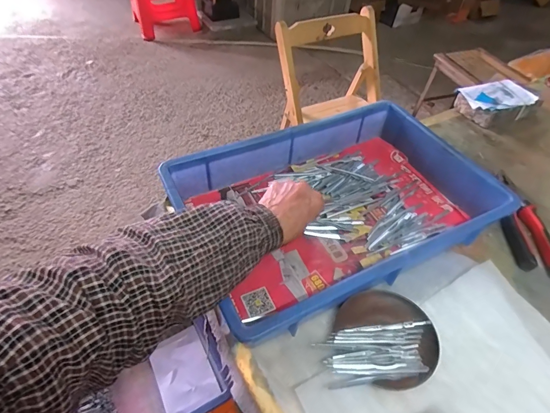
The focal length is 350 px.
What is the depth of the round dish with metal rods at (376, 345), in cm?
40.7
